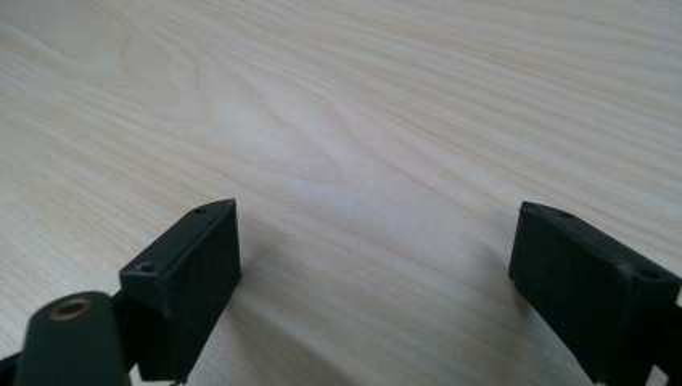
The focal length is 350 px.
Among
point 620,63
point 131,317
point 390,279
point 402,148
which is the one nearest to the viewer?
point 131,317

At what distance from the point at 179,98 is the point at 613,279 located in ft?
0.469

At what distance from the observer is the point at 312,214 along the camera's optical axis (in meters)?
0.111

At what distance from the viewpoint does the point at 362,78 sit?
0.462ft

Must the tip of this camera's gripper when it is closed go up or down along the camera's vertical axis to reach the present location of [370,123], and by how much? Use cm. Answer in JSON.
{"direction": "up", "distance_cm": 3.2}

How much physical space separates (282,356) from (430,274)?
1.84 inches

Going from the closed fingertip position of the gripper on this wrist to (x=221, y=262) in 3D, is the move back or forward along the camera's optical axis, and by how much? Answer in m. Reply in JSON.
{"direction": "back", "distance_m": 0.035}

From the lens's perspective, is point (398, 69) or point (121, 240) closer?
point (121, 240)

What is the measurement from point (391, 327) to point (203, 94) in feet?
0.358

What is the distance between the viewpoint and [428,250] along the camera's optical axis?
0.105 m

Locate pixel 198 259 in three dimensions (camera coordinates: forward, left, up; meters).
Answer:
(0.068, 0.027, -0.013)

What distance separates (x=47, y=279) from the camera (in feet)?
0.331

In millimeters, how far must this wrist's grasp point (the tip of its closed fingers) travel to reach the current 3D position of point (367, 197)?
5

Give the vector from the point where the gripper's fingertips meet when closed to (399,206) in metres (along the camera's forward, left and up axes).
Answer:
(0.000, -0.010, 0.002)

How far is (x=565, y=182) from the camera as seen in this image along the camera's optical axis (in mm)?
117

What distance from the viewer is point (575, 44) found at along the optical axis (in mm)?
151

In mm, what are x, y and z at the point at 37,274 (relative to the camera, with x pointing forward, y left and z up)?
(102, 89, -24)

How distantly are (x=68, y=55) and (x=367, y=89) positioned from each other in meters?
0.128

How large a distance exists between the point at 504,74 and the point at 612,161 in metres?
0.051

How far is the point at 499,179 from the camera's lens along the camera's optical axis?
0.385 ft

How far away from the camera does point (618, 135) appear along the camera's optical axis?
0.414ft

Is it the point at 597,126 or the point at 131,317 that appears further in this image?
the point at 597,126

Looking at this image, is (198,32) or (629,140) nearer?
(629,140)

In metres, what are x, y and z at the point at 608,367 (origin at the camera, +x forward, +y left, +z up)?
(0.062, -0.048, -0.031)

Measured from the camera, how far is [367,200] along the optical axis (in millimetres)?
114

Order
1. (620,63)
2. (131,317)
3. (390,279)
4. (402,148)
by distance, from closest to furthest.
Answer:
(131,317) < (390,279) < (402,148) < (620,63)

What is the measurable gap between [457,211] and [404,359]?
0.048m
